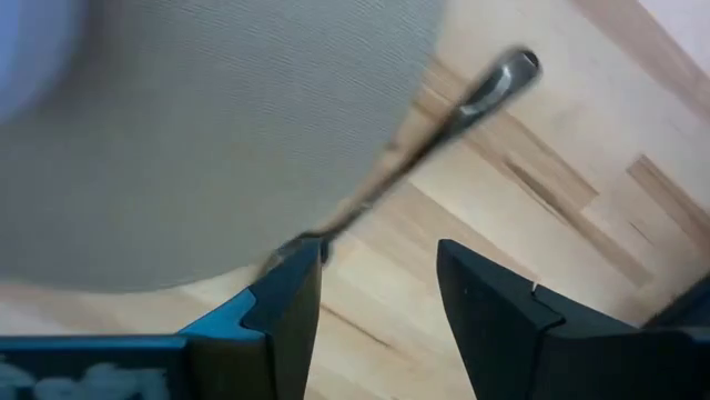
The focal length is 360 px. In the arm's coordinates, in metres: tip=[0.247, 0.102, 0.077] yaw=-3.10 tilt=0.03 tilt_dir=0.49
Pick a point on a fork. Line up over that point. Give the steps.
Fork: at (422, 156)
Where the gripper would land: (377, 171)
Error right in the image ≈ 0.023 m
Error up in the image ≈ 0.008 m
Image right, in the arm's axes = (cos(yaw), sin(yaw)) = (cos(-3.10), sin(-3.10)) = (-0.999, -0.042)
Image up, in the arm's axes = (-sin(yaw), cos(yaw)) = (0.042, -0.999)
Move = error right * image right + error up * image up = 0.023 * (-0.999, -0.042) + 0.008 * (0.042, -0.999) = (-0.023, -0.009) m
New position = tip + move = (0.247, 0.102) + (-0.023, -0.009) = (0.224, 0.093) m
Distance to move = sqrt((-0.023)^2 + (-0.009)^2) = 0.025 m
Lined up before the move (within 0.02 m)? 0.025 >= 0.02, so no
